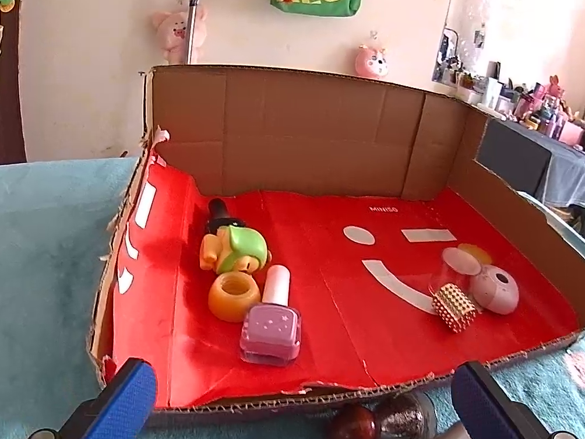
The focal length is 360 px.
I'm wondering whether the pink nail polish bottle is less wide than 7 centimeters. Answer yes or no.
yes
Please compute the straight-line distance between the pink nail polish bottle at (x=270, y=336) and the cardboard tray at (x=247, y=129). Reply in plain English.
My estimate is 21.8 centimeters.
How far away does the cardboard tray sit from the point where this was shot? Reply in plain English.
I'd estimate 33.2 centimeters.
